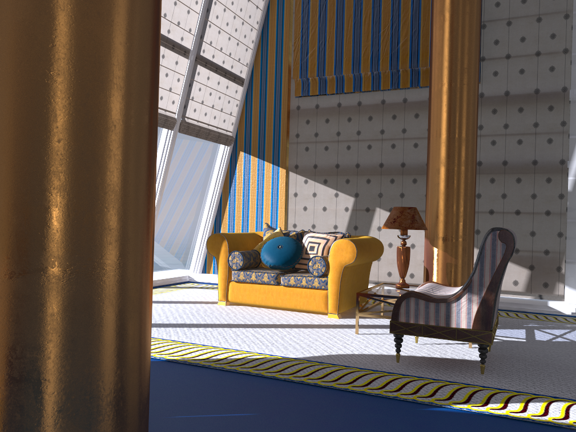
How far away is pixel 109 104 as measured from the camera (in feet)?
3.86

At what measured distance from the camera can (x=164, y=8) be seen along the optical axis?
240 inches

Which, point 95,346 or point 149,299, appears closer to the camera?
point 95,346

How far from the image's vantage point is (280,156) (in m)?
7.82

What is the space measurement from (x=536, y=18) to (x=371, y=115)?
7.81 ft

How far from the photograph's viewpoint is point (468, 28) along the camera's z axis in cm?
504

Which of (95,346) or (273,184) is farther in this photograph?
(273,184)

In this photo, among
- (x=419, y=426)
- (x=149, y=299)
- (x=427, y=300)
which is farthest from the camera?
(x=427, y=300)

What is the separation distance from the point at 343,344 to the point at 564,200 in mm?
3873

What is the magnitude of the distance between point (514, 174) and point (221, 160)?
4.33m

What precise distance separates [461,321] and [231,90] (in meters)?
5.54

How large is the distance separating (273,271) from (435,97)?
250 cm

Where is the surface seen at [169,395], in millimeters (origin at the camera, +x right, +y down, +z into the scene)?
(-660, 998, 2825)

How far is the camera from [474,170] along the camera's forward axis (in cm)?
510

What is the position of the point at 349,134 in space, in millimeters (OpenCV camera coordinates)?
(893, -1192, 7390)

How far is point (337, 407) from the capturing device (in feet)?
8.84

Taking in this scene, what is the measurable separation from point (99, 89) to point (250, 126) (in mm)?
6992

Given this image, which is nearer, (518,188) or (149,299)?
(149,299)

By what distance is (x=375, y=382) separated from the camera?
310 cm

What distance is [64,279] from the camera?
1.12m

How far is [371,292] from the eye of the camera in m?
10.1

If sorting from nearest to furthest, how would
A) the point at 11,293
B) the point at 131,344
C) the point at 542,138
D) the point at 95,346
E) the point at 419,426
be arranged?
the point at 11,293 < the point at 95,346 < the point at 131,344 < the point at 419,426 < the point at 542,138

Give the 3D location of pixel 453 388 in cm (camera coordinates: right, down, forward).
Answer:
(99, 104, 300)
